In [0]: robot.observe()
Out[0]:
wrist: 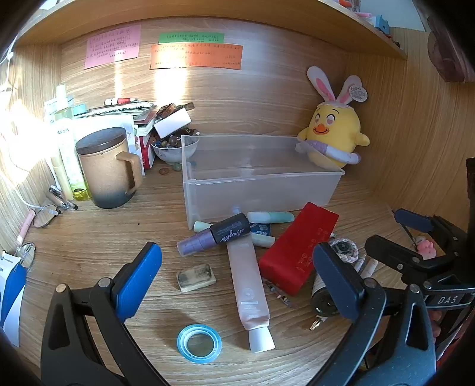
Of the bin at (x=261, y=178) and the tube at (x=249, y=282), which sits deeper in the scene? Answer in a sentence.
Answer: Between the bin at (x=261, y=178) and the tube at (x=249, y=282), the one lying at greater depth is the bin.
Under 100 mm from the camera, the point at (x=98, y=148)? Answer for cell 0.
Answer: no
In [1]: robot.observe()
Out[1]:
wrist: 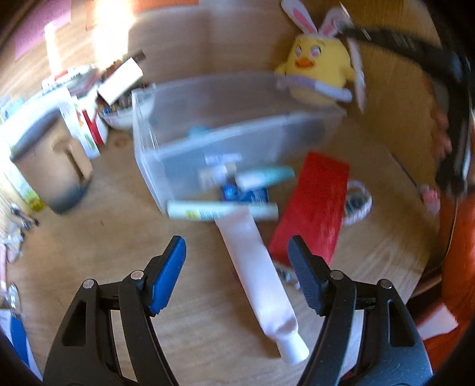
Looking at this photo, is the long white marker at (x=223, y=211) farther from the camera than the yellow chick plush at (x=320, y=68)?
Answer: no
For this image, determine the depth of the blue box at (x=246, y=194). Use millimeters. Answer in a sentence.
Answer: In this image, the depth of the blue box at (x=246, y=194) is roughly 189 mm.
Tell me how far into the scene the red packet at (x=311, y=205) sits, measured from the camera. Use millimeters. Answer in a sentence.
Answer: As far as I can tell, the red packet at (x=311, y=205) is 158 mm from the camera.
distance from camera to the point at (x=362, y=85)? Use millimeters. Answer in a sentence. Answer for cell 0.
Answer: The estimated depth of the point at (x=362, y=85) from the camera is 345 mm.
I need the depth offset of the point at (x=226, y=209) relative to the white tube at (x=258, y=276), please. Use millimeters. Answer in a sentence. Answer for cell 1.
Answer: From the camera, the point at (x=226, y=209) is more distant than the white tube at (x=258, y=276) by 41 mm.
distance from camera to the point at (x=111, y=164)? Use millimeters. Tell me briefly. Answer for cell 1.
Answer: The point at (x=111, y=164) is at a depth of 218 mm.
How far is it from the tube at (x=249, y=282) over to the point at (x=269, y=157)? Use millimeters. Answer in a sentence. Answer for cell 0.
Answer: Measured in 3D, the distance from the tube at (x=249, y=282) to the point at (x=269, y=157) is 288 mm.
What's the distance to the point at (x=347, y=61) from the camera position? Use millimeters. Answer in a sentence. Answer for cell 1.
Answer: The point at (x=347, y=61) has a depth from the camera of 246 mm.
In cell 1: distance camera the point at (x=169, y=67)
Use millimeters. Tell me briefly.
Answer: The point at (x=169, y=67) is at a depth of 277 mm.
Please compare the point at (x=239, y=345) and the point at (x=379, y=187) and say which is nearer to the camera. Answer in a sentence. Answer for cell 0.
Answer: Comparing the point at (x=239, y=345) and the point at (x=379, y=187), the smaller distance from the camera belongs to the point at (x=239, y=345).
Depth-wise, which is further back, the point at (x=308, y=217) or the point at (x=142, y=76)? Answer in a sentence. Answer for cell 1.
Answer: Of the point at (x=308, y=217) and the point at (x=142, y=76), the one farther from the camera is the point at (x=142, y=76).
